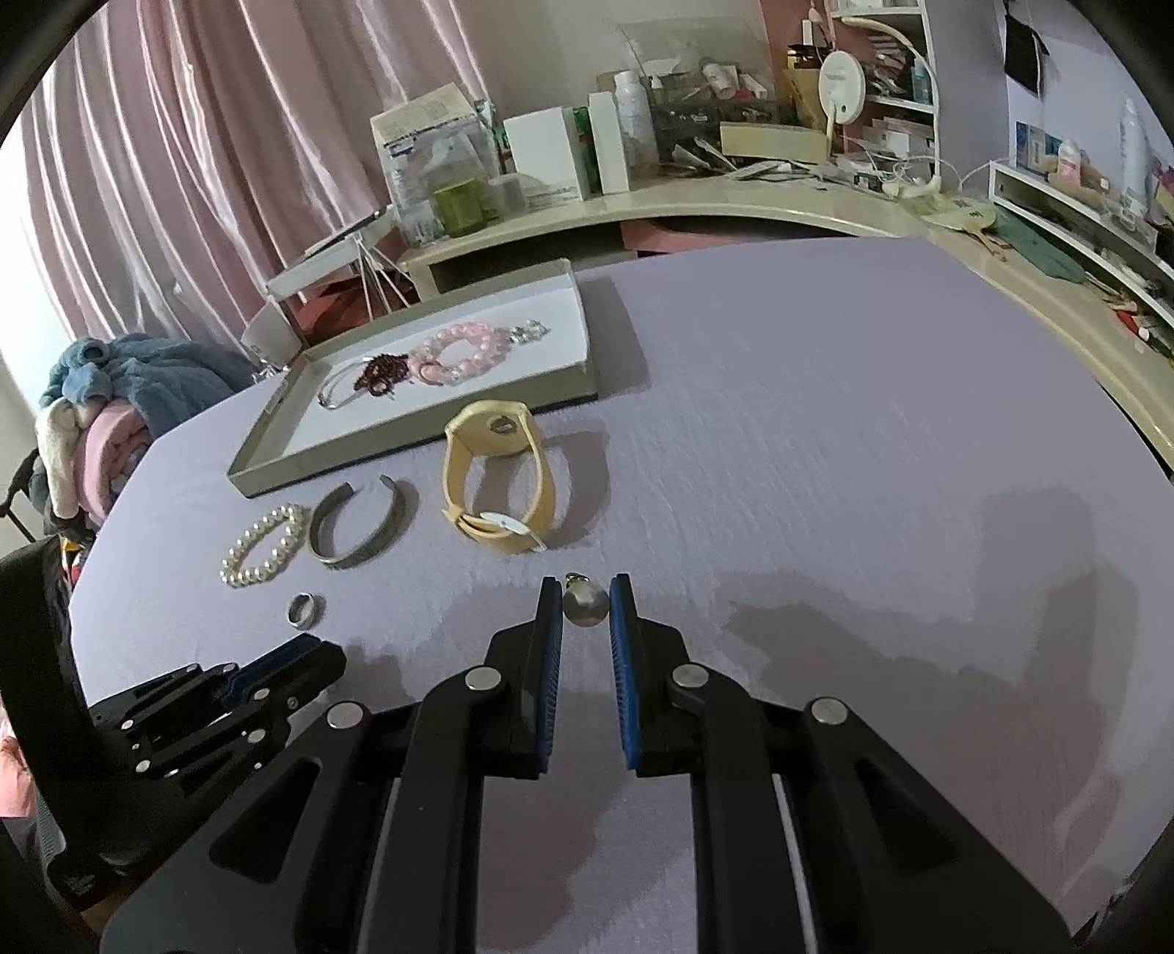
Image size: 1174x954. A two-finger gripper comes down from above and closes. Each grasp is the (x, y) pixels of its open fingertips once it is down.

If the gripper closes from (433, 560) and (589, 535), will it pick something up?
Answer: No

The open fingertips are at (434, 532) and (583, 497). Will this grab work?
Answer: Yes

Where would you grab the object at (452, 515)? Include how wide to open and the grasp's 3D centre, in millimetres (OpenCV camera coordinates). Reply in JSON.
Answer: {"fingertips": [[433, 508], [579, 473]], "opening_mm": 77, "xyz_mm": [-40, 7, 218]}

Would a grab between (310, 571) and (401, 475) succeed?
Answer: Yes

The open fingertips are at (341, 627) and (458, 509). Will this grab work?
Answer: No

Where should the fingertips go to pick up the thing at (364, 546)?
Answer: [[305, 572], [406, 472]]

